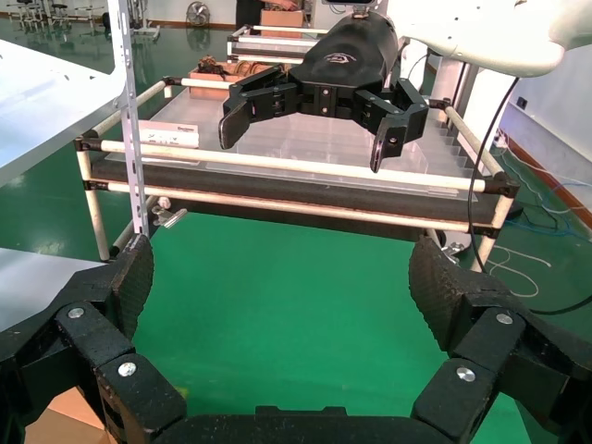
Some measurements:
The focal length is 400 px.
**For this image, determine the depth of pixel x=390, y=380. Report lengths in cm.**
54.5 centimetres

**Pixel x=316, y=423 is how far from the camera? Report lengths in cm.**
7.2 centimetres

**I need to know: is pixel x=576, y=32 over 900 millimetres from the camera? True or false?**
False

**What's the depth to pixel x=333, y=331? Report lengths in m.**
0.603 metres

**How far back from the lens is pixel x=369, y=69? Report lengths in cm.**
32.7 centimetres

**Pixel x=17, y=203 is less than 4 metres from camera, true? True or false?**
True

